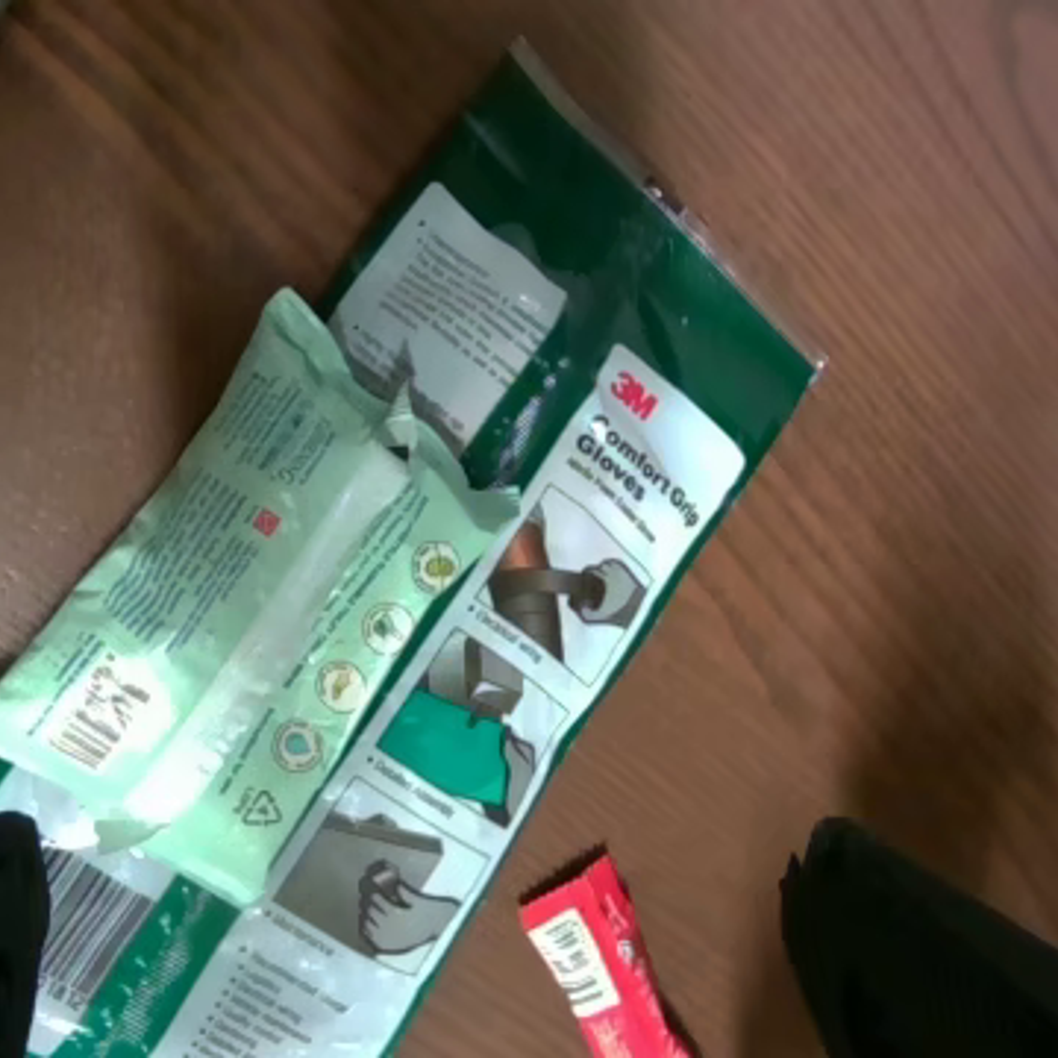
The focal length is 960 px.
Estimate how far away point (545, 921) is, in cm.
29.1
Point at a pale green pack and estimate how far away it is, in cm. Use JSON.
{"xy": [180, 700], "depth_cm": 21.7}
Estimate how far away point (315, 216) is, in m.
0.254
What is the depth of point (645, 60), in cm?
28.5
